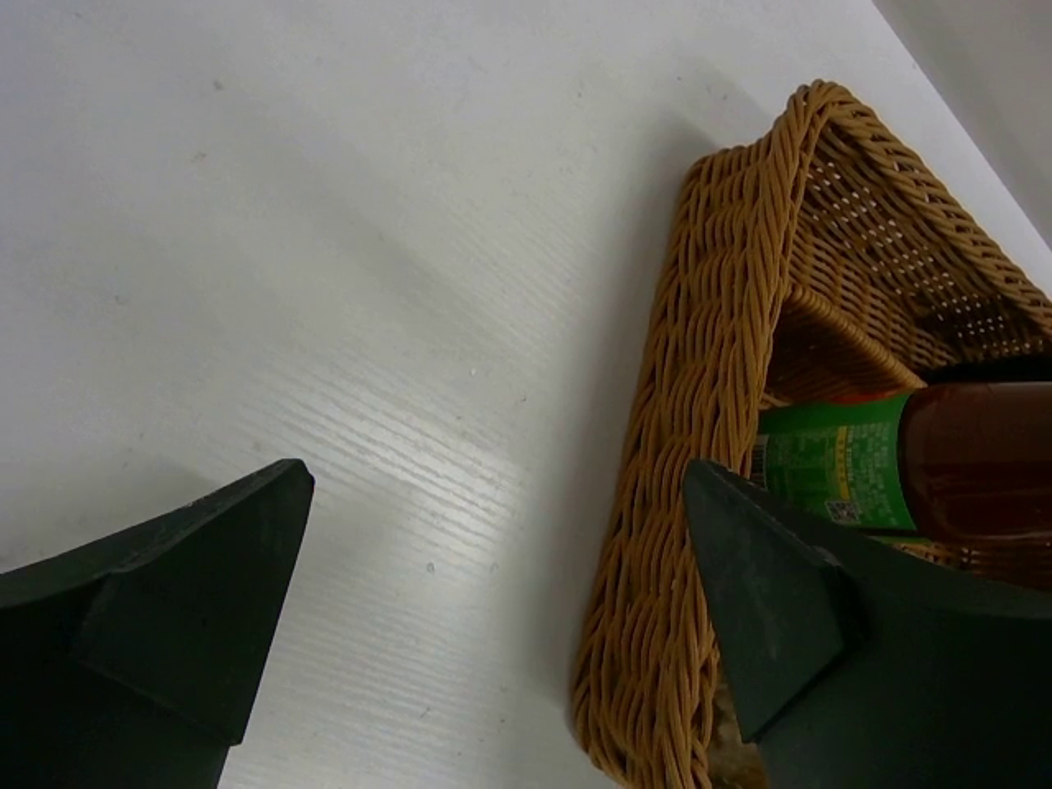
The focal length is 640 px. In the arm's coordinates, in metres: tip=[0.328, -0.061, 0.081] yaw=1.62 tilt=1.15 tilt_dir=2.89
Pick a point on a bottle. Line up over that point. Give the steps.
Bottle: pixel (947, 461)
Spot straight below the gripper: (383, 487)
Error right in the image: about 0.135 m
Error up in the image: about 0.005 m
Image right, in the arm's axes = (cos(yaw), sin(yaw)) = (cos(1.62), sin(1.62)) = (-0.049, 0.999)
Image up, in the arm's axes = (-sin(yaw), cos(yaw)) = (-0.999, -0.049)
Move = error right * image right + error up * image up = 0.135 * (-0.049, 0.999) + 0.005 * (-0.999, -0.049) = (-0.012, 0.135) m
Goal = tip + move = (0.328, -0.061) + (-0.012, 0.135) = (0.316, 0.074) m
Length of the move = sqrt((-0.012)^2 + 0.135^2) = 0.136 m
Lined up before moving (within 0.02 m)? 0.136 >= 0.02, so no
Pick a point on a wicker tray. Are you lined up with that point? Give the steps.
Wicker tray: pixel (827, 275)
Spot straight below the gripper: (383, 487)
Error right in the image: about 0.234 m
Error up in the image: about 0.114 m
Image right, in the arm's axes = (cos(yaw), sin(yaw)) = (cos(1.62), sin(1.62)) = (-0.049, 0.999)
Image up, in the arm's axes = (-sin(yaw), cos(yaw)) = (-0.999, -0.049)
Move = error right * image right + error up * image up = 0.234 * (-0.049, 0.999) + 0.114 * (-0.999, -0.049) = (-0.125, 0.228) m
Goal = tip + move = (0.328, -0.061) + (-0.125, 0.228) = (0.203, 0.167) m
Length of the move = sqrt((-0.125)^2 + 0.228^2) = 0.260 m
Lined up (within 0.02 m)? 0.260 >= 0.02, so no
